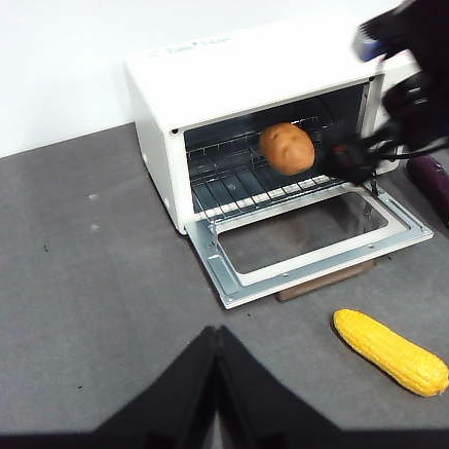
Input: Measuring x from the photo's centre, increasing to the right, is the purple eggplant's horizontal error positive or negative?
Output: positive
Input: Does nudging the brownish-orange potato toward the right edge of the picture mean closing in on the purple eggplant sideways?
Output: yes
